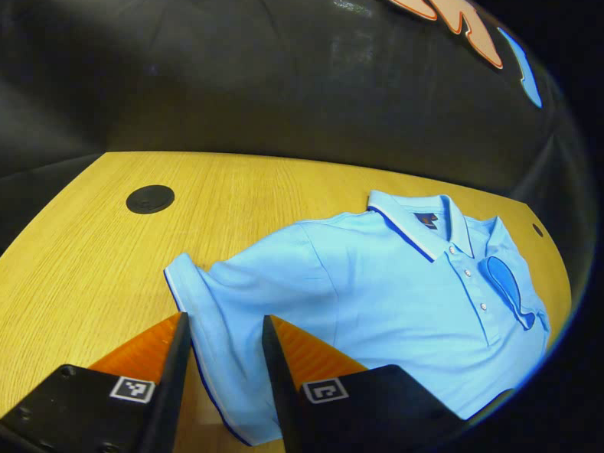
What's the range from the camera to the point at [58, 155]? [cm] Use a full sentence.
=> From the look of it, the point at [58, 155] is 22.2 cm from the camera.
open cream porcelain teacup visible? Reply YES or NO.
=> NO
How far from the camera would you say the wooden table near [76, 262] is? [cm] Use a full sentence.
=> In this image, the depth of the wooden table near [76, 262] is roughly 13.8 cm.
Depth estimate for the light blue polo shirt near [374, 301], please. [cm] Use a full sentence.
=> The z-distance from the camera to the light blue polo shirt near [374, 301] is 18.2 cm.
